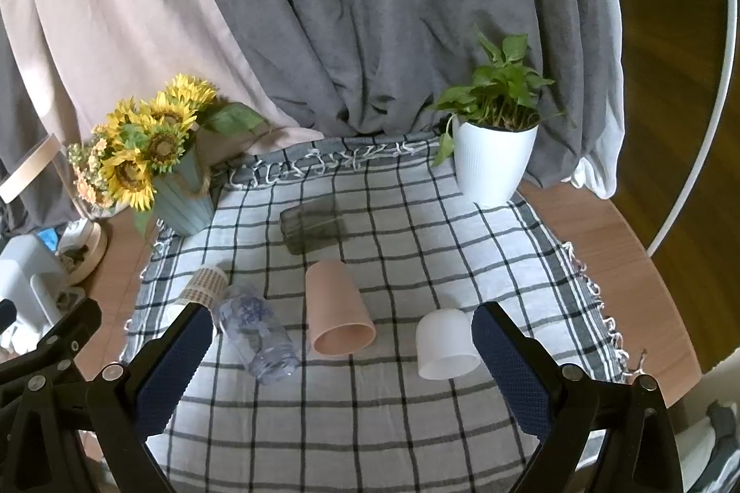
For the pink cup at (337, 307), the width is 6.9 centimetres.
Seen from the camera, the white cup at (445, 342) lies at a depth of 29.5 centimetres.
In the depth comparison of the pink cup at (337, 307) and the white potted plant at (491, 158), the closer one is the pink cup.
